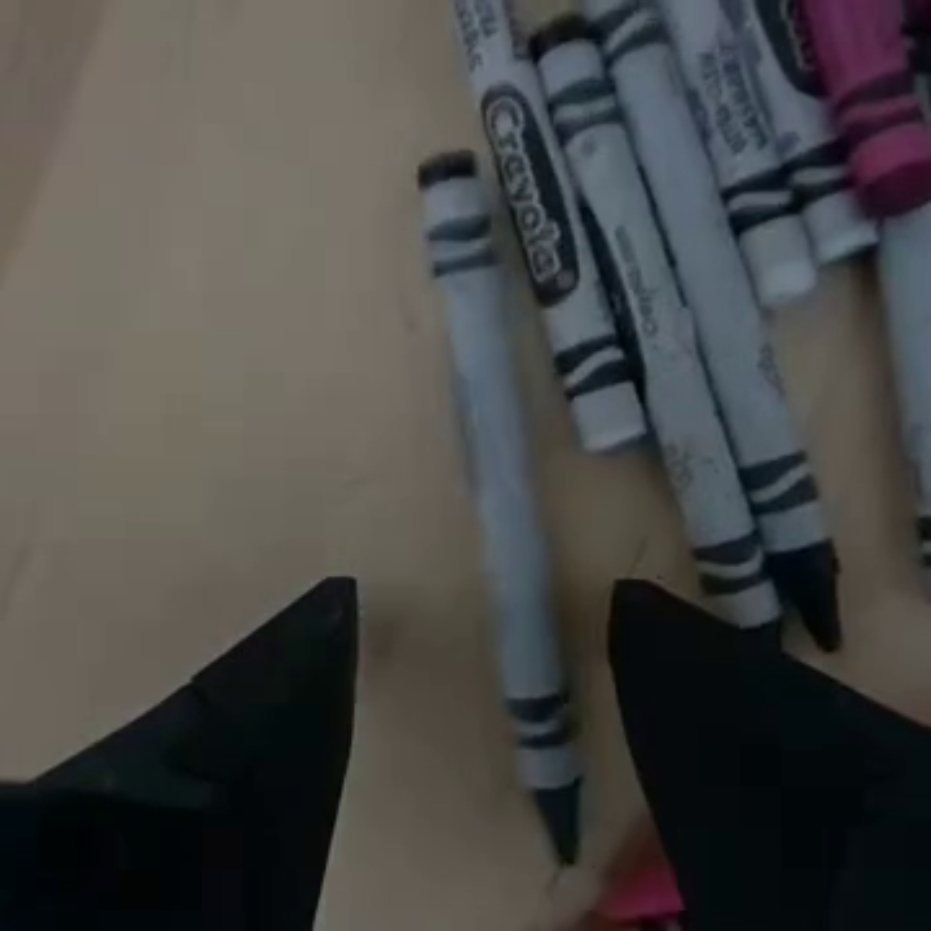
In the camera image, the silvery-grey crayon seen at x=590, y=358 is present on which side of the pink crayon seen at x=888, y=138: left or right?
left
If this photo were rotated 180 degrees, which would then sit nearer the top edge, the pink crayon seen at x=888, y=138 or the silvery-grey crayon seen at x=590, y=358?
the silvery-grey crayon
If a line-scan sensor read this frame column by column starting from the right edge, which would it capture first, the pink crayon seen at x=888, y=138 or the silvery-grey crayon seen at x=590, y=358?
the pink crayon
